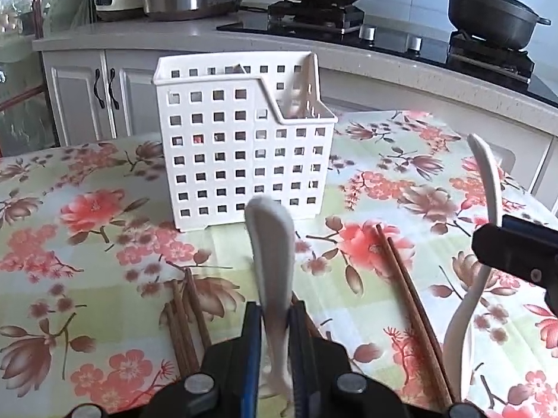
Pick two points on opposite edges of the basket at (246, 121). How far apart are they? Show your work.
True size ≈ 14.1 cm
Opposite edges: (163, 145), (333, 127)
Apparent size = √((333 − 163)² + (145 − 127)²) = 171 px
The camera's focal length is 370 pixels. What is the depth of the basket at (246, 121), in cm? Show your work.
Distance = focal length × true size ÷ apparent size = 370 × 14.1 ÷ 171 = 30.5 cm
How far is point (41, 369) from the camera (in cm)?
21.2
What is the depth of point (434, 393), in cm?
21.8
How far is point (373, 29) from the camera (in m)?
0.670
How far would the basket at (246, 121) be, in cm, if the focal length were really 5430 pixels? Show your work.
Distance = focal length × true size ÷ apparent size = 5430 × 14.1 ÷ 171 = 447.7 cm
